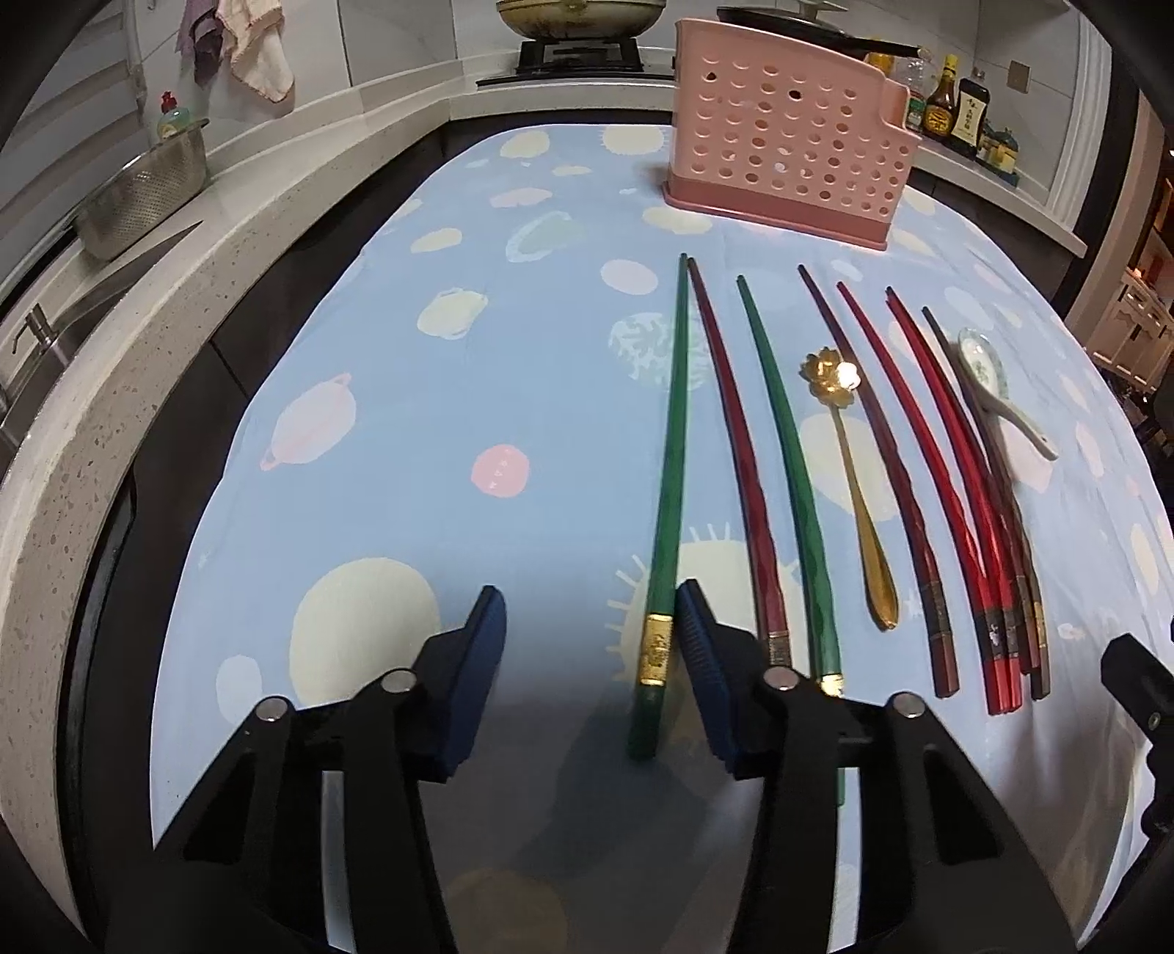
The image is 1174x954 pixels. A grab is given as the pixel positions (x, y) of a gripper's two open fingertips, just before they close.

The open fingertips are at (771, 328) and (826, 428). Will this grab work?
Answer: No

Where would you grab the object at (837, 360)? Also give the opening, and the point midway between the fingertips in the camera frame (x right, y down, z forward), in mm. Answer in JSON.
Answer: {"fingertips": [[780, 352], [873, 407]], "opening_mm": 48, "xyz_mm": [103, -42, 171]}

